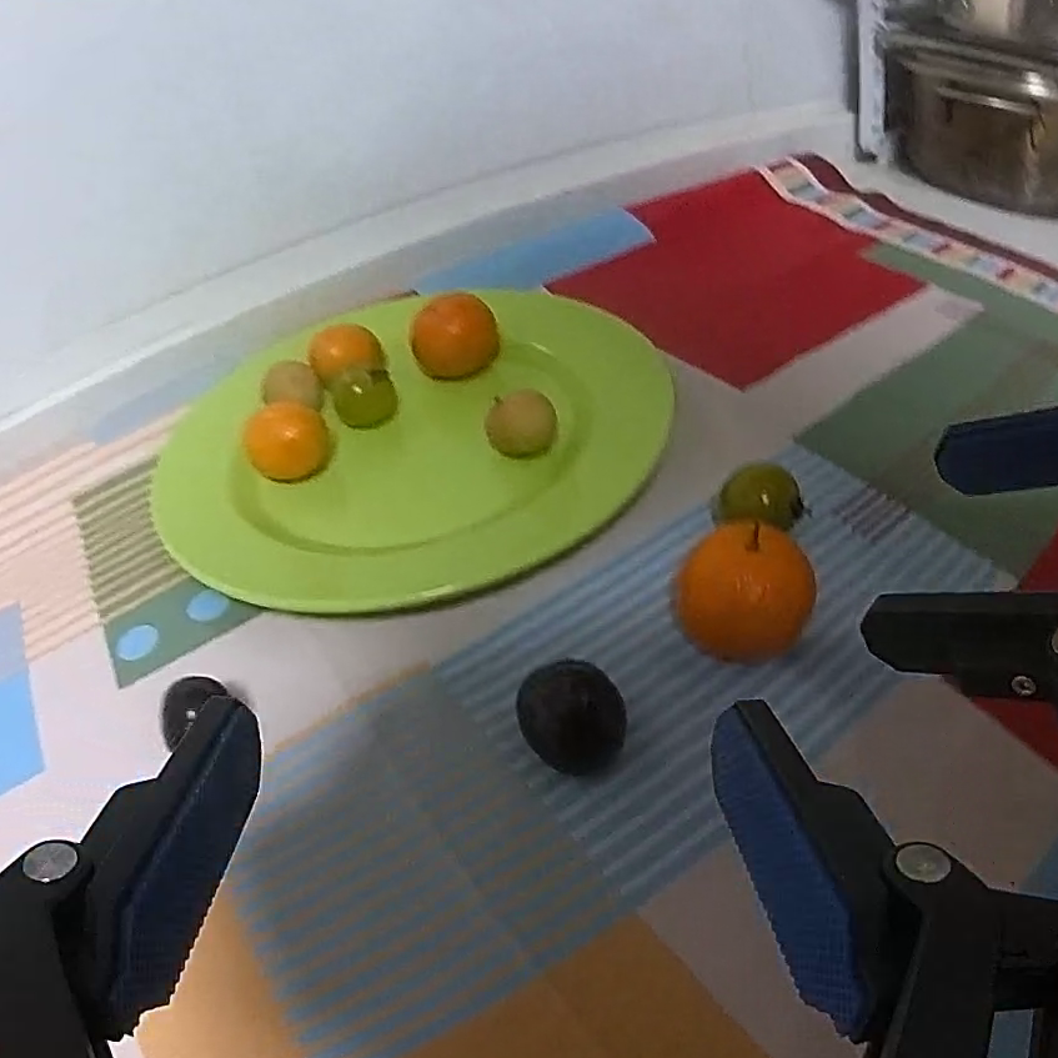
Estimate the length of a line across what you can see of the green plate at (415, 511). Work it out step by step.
Physical size ≈ 21.0 cm
Edge pixels: (158, 530), (669, 373)
Apparent size = sqrt((669 - 158)^2 + (530 - 373)^2) = 535 px
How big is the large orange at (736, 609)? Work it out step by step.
Physical size ≈ 3.9 cm
Edge pixels: (713, 656), (777, 528)
Apparent size = sqrt((777 - 713)^2 + (656 - 528)^2) = 143 px
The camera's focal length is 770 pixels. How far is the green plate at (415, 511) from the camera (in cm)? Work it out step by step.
Depth = focal length * physical size / apparent size = 770 * 21.0 / 535 = 30.2 cm
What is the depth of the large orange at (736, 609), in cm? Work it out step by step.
Depth = focal length * physical size / apparent size = 770 * 3.9 / 143 = 21.0 cm
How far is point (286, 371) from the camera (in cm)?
33.4
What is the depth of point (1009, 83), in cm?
39.1
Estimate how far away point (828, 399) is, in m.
0.305
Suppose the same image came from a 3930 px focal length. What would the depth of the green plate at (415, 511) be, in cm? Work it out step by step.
Depth = focal length * physical size / apparent size = 3930 * 21.0 / 535 = 154.3 cm
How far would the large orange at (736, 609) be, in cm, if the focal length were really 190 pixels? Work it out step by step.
Depth = focal length * physical size / apparent size = 190 * 3.9 / 143 = 5.2 cm
